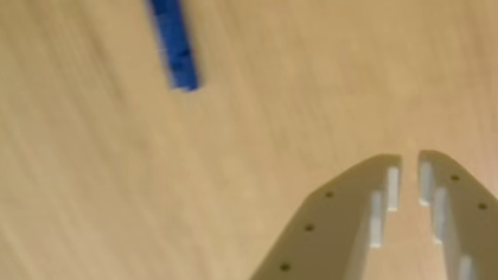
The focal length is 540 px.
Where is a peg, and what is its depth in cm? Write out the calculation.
Position in the image: (171, 29)
Opposite edges: (158, 34), (187, 26)
Size in the image = sqrt((187 - 158)^2 + (34 - 26)^2) = 30 px
Real size: about 1.2 cm
Distance = focal length * real size / size in the image = 540 * 1.2 / 30 = 21.6 cm
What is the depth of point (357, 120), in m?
0.201
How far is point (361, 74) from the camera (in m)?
0.192
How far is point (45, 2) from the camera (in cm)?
22.1
